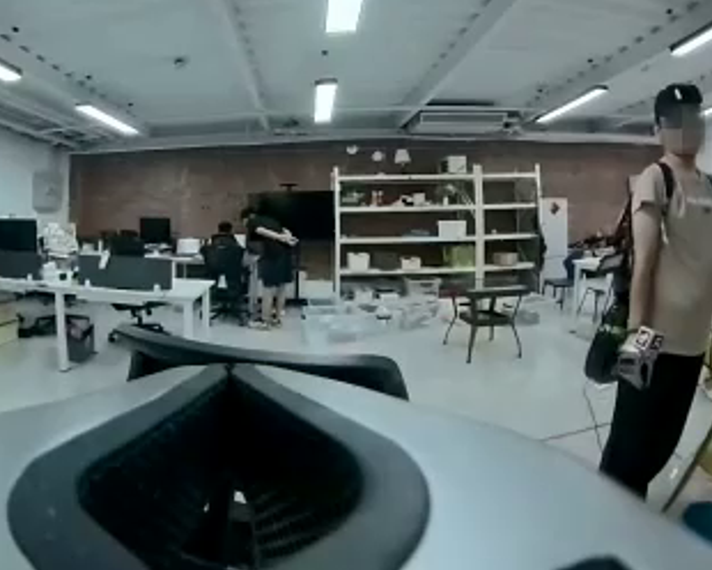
which one is more distant the spot at pixel (529, 368) or the spot at pixel (51, 12) The spot at pixel (529, 368)
In this picture, how far from the camera is the spot at pixel (49, 281)? Round it. 2.2 m
How far are the spot at pixel (74, 203) and the spot at pixel (49, 281) from each other? Round it. 3.0 m
Tell me whether the spot at pixel (74, 203) is closer to the camera than the spot at pixel (228, 8). No
Tell me if the spot at pixel (12, 118) is nearer to the camera than 2 m. No
